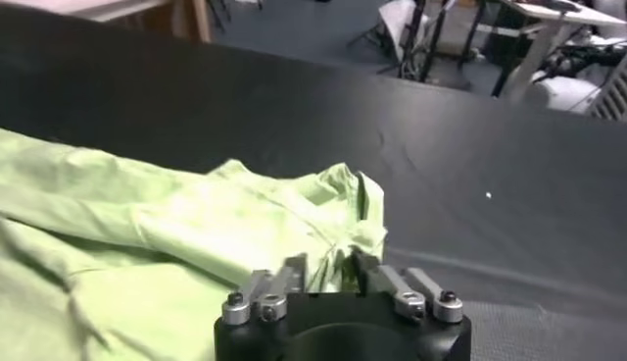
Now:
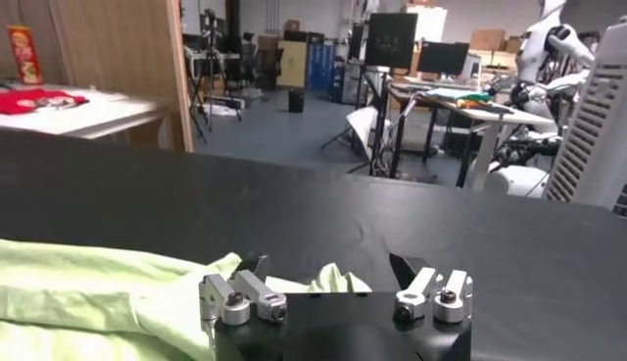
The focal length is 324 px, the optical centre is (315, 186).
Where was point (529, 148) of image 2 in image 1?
[586, 56]
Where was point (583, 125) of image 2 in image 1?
out of view
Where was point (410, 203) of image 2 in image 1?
[440, 112]
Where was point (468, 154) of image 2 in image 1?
[511, 61]
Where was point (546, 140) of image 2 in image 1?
[610, 47]
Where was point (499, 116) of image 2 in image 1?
[560, 13]
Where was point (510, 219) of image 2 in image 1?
[548, 136]
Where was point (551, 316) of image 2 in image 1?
[569, 238]
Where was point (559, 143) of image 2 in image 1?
[625, 51]
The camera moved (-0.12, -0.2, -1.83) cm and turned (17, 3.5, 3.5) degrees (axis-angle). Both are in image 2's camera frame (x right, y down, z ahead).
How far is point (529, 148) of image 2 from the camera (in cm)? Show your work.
Match in image 1: (586, 56)
Lens distortion: small
Corrected for the turn = (586, 56) rotated by (-17, -3.5, -3.5) degrees = (532, 148)
Shift in x = 532 - 529 = 3 px, too small to triangulate
Depth: about 129.7 cm
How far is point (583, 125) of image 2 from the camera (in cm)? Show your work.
Match in image 1: out of view, so can't triangulate
Depth: about 106.4 cm
